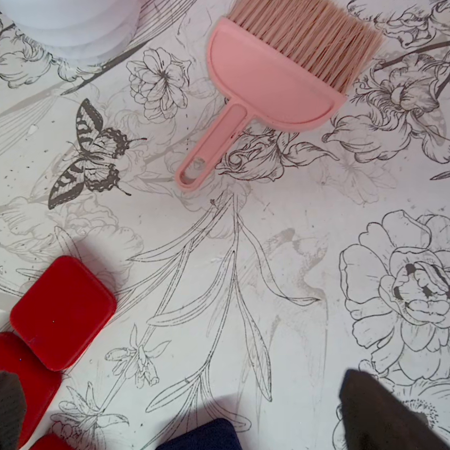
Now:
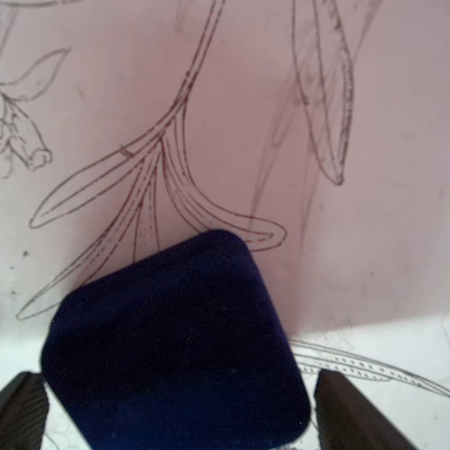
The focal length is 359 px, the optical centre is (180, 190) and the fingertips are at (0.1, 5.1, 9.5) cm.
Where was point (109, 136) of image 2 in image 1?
[181, 374]
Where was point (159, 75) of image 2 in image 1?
[200, 352]
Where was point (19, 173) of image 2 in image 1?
[145, 386]
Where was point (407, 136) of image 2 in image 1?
[294, 382]
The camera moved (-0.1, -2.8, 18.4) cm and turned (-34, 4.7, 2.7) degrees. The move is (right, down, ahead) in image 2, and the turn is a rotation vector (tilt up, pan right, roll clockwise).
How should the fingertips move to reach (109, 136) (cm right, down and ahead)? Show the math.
In image 1: (181, 374)
Lens distortion: small
Without the rotation = (181, 374) rotated by (34, -4.7, -2.7) degrees = (155, 147)
Parallax in x = 155 − 109 = 46 px
Pixels from centre = 155 − 180 = -25 px
Depth = (focal length × move right − pixels from centre × move ahead) ÷ parallax = (359 × (-0.1) − (-25) × 18.4) ÷ 46 = (-35.9 − (-460)) ÷ 46 = 424.1 ÷ 46 = 9.2 cm
Right of the camera = (x − centre x) × depth ÷ focal length = (109 − 180) × 9.2 ÷ 359 = -1.8 cm
Down from the camera = (y − centre y) × depth ÷ focal length = (136 − 190) × 9.2 ÷ 359 = -1.4 cm
Offset = (right, down, depth) − fingertips = (-1.8, -1.4, 9.2) − (0.1, 5.1, 9.5) = (-1.9, -6.5, -0.3) cm
Between the fingers? no
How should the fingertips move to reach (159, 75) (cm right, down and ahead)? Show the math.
In image 1: (200, 352)
Lens distortion: small, but non-square pixels can throw off triangulation
Depth ≈ 8.9 cm
Right of the camera ≈ -0.5 cm
Down from the camera ≈ -2.7 cm
Offset = (right, down, depth) − fingertips = (-0.5, -2.7, 8.9) − (0.1, 5.1, 9.5) = (-0.6, -7.8, -0.6) cm
Between the fingers? no
